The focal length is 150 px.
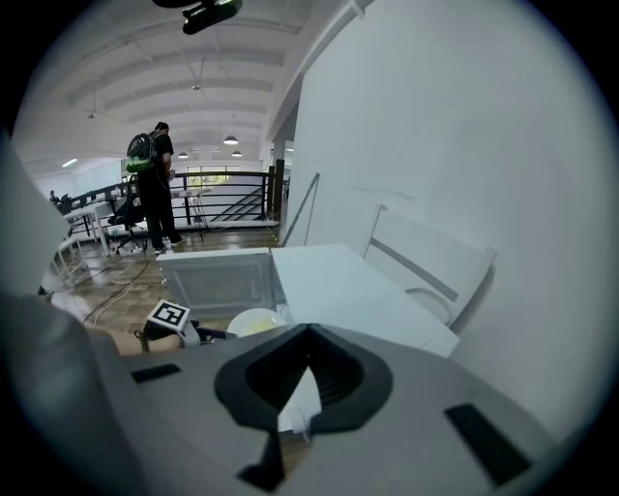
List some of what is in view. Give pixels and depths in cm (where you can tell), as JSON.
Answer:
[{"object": "plate", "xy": [254, 321], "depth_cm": 35.4}, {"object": "person", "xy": [155, 183]}]

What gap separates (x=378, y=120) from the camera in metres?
0.401

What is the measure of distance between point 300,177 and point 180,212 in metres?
2.441

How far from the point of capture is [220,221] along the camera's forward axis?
2.465 metres

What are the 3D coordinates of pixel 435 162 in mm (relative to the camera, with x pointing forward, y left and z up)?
(270, -314, 220)

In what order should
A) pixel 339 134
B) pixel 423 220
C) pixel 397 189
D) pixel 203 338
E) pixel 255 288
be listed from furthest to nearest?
pixel 339 134 > pixel 255 288 > pixel 397 189 > pixel 423 220 > pixel 203 338

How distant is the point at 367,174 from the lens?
49.7 centimetres

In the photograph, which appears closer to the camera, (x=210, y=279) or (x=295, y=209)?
(x=210, y=279)

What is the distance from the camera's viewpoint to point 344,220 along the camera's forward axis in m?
0.650

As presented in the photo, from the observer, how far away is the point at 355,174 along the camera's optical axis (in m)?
0.556

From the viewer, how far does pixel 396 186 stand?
39.4 centimetres

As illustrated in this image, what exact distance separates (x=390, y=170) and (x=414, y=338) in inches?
18.24

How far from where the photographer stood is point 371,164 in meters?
0.470

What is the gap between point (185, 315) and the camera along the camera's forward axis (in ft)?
0.714

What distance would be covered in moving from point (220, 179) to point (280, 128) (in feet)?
6.051

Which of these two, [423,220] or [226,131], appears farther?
[226,131]

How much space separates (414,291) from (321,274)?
240mm

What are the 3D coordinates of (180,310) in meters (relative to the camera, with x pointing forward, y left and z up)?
(0.223, 0.264, -0.123)
